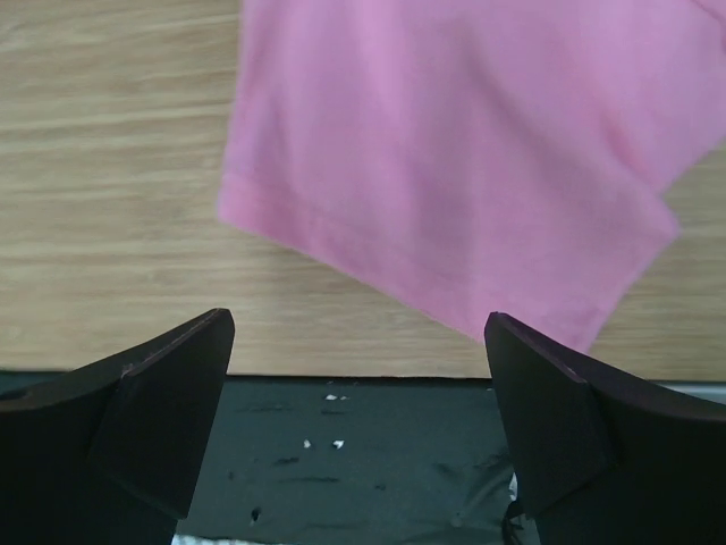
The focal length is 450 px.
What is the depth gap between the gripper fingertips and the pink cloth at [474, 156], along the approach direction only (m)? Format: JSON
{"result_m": 0.073}

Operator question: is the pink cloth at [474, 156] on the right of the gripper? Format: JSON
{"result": true}

